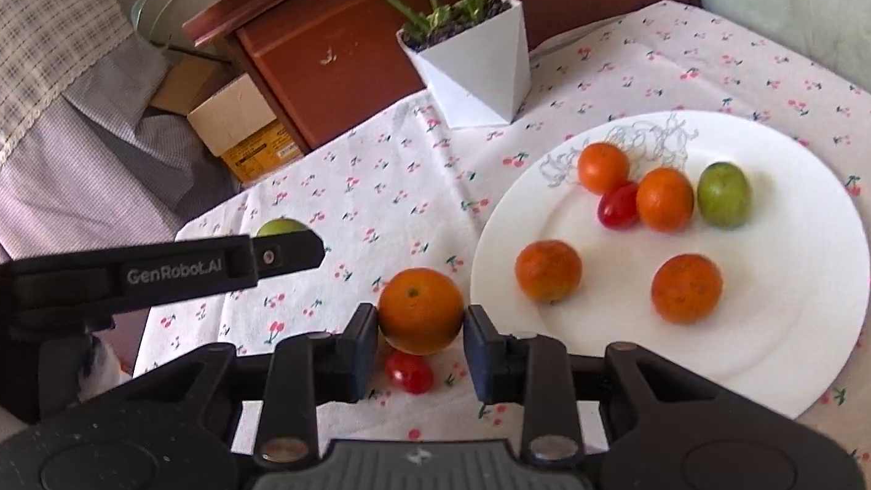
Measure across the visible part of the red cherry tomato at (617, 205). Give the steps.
Physical size ≈ 2.1 cm
Opposite edges: (617, 188), (618, 230)
Size in the image = √((618 − 617)² + (230 − 188)²) = 42 px
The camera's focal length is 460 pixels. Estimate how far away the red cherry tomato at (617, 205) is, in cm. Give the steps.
Depth = focal length × physical size / size in the image = 460 × 2.1 / 42 = 23.0 cm
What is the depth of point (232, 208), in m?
0.432
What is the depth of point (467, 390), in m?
0.202
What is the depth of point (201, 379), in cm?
7.1
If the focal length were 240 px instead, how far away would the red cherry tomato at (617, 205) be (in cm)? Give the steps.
Depth = focal length × physical size / size in the image = 240 × 2.1 / 42 = 12.0 cm
